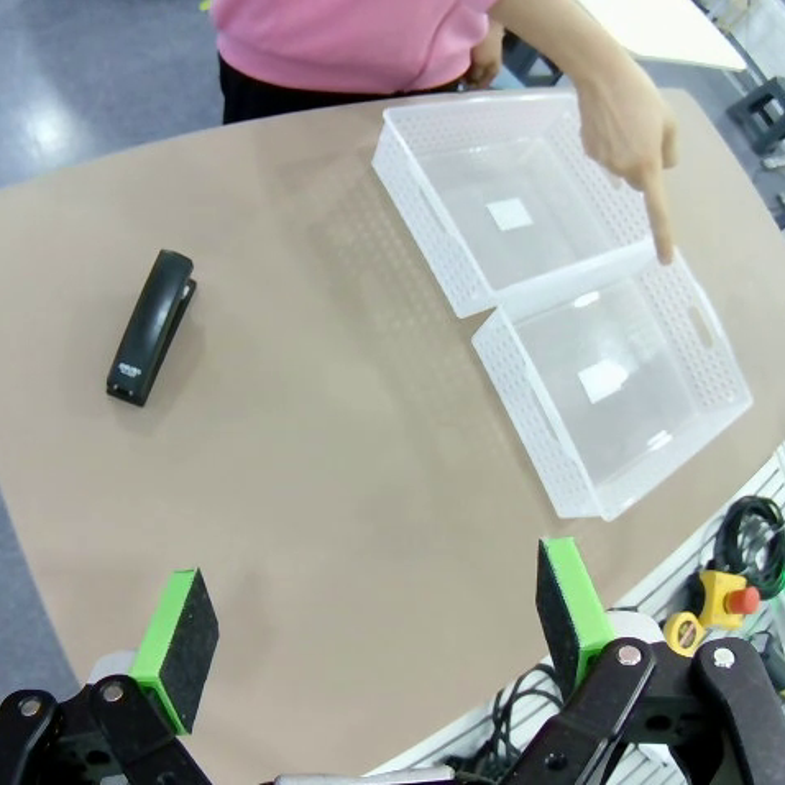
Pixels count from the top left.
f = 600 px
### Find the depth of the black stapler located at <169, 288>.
I'd estimate 43.7 cm.

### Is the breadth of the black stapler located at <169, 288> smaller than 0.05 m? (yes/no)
yes

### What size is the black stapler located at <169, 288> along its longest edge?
Best guess, 11.9 cm.

